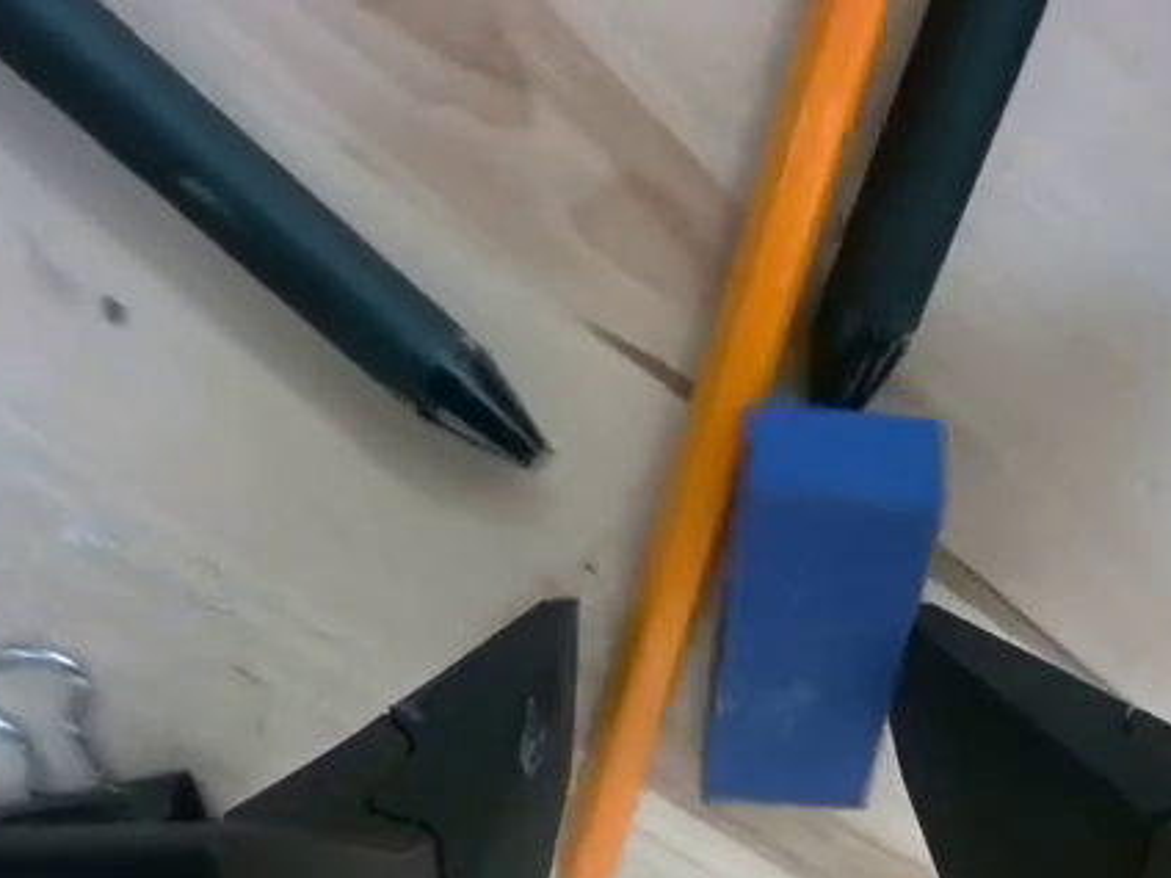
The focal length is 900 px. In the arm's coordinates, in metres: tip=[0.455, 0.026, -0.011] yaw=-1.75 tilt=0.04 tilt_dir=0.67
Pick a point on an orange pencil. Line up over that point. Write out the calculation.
Orange pencil: pixel (736, 387)
Going straight down, the gripper lands at: (750, 650)
Offset right in the picture ≈ -0.003 m
Offset up in the picture ≈ 0.034 m
Picture right, in the arm's axes = (cos(yaw), sin(yaw)) = (cos(-1.75), sin(-1.75)) = (-0.178, -0.984)
Picture up, in the arm's axes = (-sin(yaw), cos(yaw)) = (0.984, -0.178)
Move = offset right × picture right + offset up × picture up = -0.003 × (-0.178, -0.984) + 0.034 × (0.984, -0.178) = (0.034, -0.003) m
Target = tip + move = (0.455, 0.026) + (0.034, -0.003) = (0.489, 0.023) m
Length of the move = √(0.034² + (-0.003)²) = 0.034 m
Already lined up (within 0.02 m)? 0.034 ≥ 0.02, so no
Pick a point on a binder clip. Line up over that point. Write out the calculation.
Binder clip: pixel (45, 746)
Going straight down, the gripper lands at: (750, 650)
Offset right in the picture ≈ -0.087 m
Offset up in the picture ≈ -0.013 m
Picture right, in the arm's axes = (cos(yaw), sin(yaw)) = (cos(-1.75), sin(-1.75)) = (-0.178, -0.984)
Picture up, in the arm's axes = (-sin(yaw), cos(yaw)) = (0.984, -0.178)
Move = offset right × picture right + offset up × picture up = -0.087 × (-0.178, -0.984) + (-0.013) × (0.984, -0.178) = (0.003, 0.088) m
Target = tip + move = (0.455, 0.026) + (0.003, 0.088) = (0.458, 0.114) m
Length of the move = √(0.003² + 0.088²) = 0.088 m
Already lined up (within 0.02 m)? 0.088 ≥ 0.02, so no
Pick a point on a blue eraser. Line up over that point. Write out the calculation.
Blue eraser: pixel (810, 608)
Going straight down, the gripper lands at: (750, 650)
Offset right in the picture ≈ 0.005 m
Offset up in the picture ≈ 0.012 m
Picture right, in the arm's axes = (cos(yaw), sin(yaw)) = (cos(-1.75), sin(-1.75)) = (-0.178, -0.984)
Picture up, in the arm's axes = (-sin(yaw), cos(yaw)) = (0.984, -0.178)
Move = offset right × picture right + offset up × picture up = 0.005 × (-0.178, -0.984) + 0.012 × (0.984, -0.178) = (0.011, -0.007) m
Target = tip + move = (0.455, 0.026) + (0.011, -0.007) = (0.466, 0.019) m
Length of the move = √(0.011² + (-0.007)²) = 0.013 m
Already lined up (within 0.02 m)? 0.013 < 0.02, so yes
